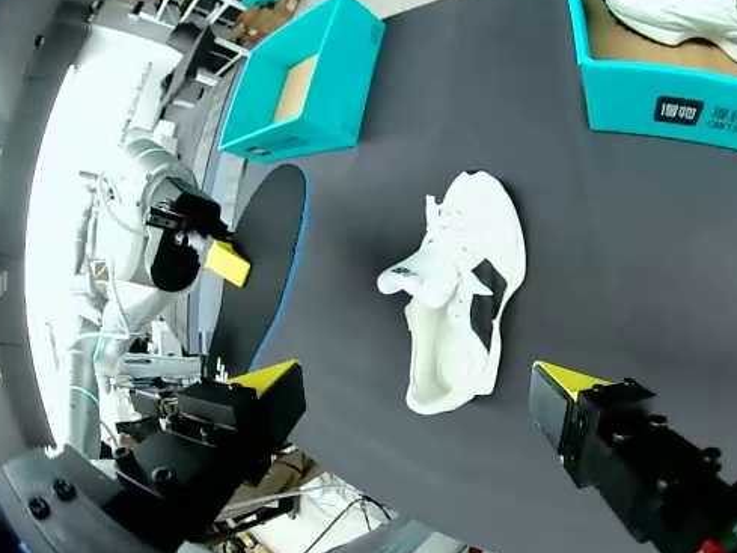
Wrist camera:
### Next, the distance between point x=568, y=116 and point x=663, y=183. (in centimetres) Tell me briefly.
Best guess: 15.1 centimeters.

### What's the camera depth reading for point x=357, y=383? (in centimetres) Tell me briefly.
53.2 centimeters or so.

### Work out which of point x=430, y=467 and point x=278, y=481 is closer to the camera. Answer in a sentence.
Point x=430, y=467 is closer to the camera.

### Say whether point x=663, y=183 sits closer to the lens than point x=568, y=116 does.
yes

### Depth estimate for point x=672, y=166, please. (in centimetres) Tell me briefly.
Close to 22.1 centimeters.

